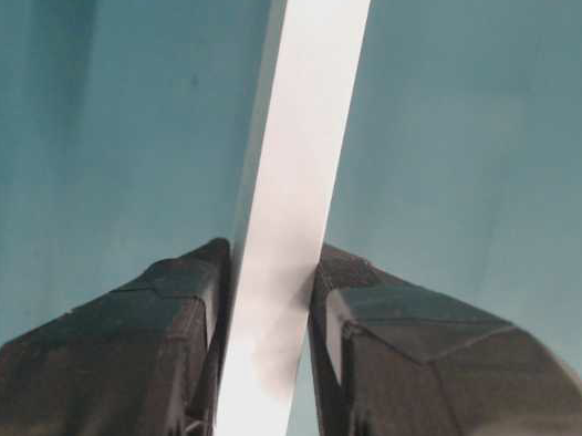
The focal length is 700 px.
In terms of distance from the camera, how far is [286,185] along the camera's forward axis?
134mm

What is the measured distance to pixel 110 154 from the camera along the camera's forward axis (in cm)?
42.0

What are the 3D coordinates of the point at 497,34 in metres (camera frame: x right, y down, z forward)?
(0.126, -0.112, 0.433)

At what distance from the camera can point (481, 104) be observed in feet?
1.441

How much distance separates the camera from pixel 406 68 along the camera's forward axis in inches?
16.94

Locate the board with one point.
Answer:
(301, 154)

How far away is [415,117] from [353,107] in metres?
0.039

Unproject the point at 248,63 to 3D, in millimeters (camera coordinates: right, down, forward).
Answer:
(-25, -92, 417)

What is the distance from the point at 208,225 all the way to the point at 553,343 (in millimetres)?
241

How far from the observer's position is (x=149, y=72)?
413 millimetres

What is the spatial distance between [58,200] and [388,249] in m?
0.208

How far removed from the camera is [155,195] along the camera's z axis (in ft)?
1.402

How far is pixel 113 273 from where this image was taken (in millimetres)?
432

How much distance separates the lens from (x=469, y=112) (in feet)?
1.442

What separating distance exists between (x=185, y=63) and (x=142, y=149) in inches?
2.27
